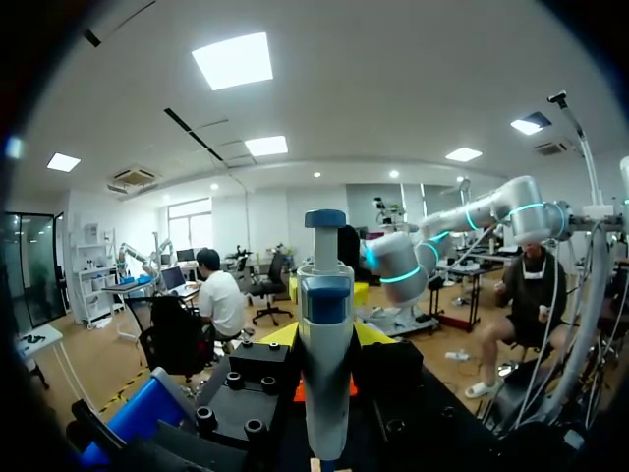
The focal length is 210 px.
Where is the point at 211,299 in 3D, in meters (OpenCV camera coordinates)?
(-0.946, 0.447, 1.534)

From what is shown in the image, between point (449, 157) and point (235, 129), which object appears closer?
point (235, 129)

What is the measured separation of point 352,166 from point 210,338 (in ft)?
12.770

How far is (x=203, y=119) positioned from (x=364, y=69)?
1812 millimetres

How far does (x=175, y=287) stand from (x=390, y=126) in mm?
3376

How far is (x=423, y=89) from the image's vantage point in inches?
62.31

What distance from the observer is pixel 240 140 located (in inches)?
100.21

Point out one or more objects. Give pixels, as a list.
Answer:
- pipette (325,363)

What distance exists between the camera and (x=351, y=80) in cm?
154.4

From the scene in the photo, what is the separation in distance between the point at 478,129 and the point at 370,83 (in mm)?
1986

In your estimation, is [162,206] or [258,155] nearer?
[258,155]

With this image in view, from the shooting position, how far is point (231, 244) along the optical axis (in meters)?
5.032

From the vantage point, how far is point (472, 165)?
3805 millimetres

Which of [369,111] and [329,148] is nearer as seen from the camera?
[369,111]

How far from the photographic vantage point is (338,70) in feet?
4.563

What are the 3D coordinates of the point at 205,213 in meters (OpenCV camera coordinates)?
(-3.212, -0.878, 4.970)

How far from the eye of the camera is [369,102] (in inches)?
77.03

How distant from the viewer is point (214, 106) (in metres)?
1.623
